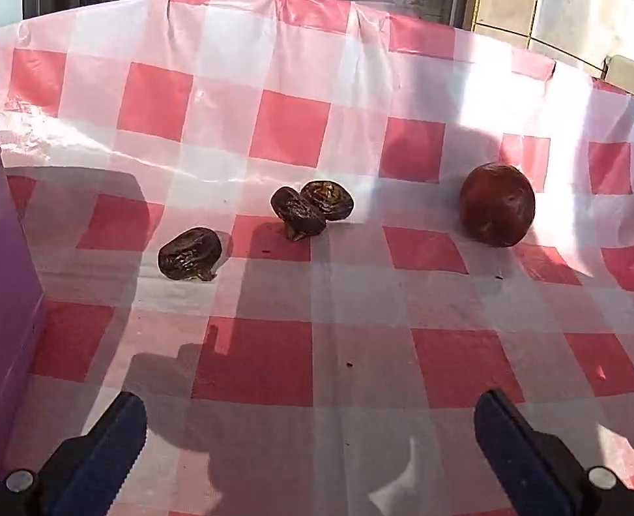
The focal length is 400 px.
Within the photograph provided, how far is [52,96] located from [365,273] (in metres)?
0.284

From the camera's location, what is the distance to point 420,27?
0.277 m

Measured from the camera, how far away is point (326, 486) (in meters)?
0.141

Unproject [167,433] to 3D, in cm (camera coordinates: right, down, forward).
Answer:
(-6.5, 7.5, 15.2)

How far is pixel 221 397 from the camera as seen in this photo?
0.563 ft

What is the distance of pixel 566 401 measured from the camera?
18.4 cm

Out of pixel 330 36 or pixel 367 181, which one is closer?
pixel 330 36

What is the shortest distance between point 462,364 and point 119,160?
0.937ft

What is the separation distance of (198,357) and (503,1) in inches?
21.90

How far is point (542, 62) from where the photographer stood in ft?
0.954

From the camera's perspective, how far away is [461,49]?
0.286 m

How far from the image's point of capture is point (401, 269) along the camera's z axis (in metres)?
0.267

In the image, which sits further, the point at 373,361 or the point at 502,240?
the point at 502,240

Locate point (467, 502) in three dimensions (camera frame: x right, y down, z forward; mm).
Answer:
(64, 101, 137)

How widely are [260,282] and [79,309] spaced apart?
11.2 centimetres

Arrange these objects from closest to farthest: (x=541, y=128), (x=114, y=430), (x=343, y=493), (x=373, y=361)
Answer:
1. (x=114, y=430)
2. (x=343, y=493)
3. (x=373, y=361)
4. (x=541, y=128)

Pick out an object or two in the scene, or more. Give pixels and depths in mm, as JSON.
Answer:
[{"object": "red-and-white checked tablecloth", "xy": [314, 311], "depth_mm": 225}, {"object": "round dark-red fruit", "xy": [498, 205], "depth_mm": 279}]

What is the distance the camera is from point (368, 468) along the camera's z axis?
0.149 meters
